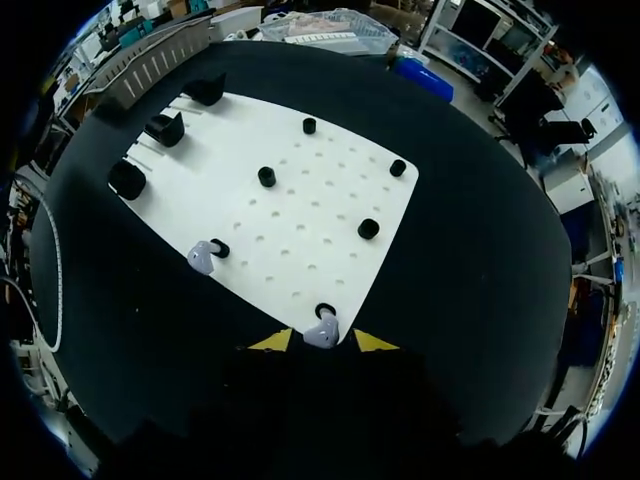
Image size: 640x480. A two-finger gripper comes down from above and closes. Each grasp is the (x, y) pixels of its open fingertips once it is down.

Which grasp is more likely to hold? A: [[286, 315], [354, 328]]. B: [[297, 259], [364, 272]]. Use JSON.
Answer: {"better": "A", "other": "misses"}

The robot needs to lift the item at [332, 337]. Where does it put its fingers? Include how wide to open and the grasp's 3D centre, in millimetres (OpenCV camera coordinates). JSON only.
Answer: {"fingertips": [[288, 313], [353, 325]], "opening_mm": 39, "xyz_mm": [-2, 41, 121]}

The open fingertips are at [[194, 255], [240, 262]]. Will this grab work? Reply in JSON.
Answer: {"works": true}

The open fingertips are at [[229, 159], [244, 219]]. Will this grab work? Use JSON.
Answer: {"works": false, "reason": "misses"}

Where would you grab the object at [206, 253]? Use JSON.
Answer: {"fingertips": [[194, 234], [243, 288]]}

